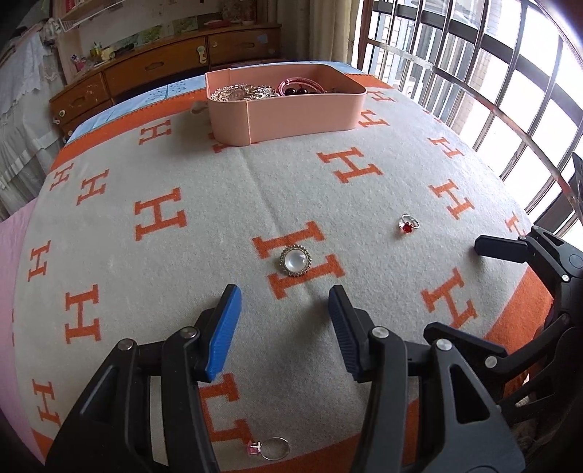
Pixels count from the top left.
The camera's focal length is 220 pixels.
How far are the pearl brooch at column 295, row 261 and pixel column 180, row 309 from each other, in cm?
Roughly 7.9 centimetres.
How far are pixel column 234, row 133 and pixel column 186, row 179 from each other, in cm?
Roughly 6.3 centimetres.
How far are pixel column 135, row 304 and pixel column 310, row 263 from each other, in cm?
Roughly 12.1 centimetres.
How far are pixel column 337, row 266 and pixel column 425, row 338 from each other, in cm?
Roughly 7.6 centimetres.
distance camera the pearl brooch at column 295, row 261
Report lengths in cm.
The camera is 14.1 centimetres from the pearl brooch at column 295, row 261.
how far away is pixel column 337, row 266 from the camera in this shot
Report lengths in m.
About 0.140 metres.
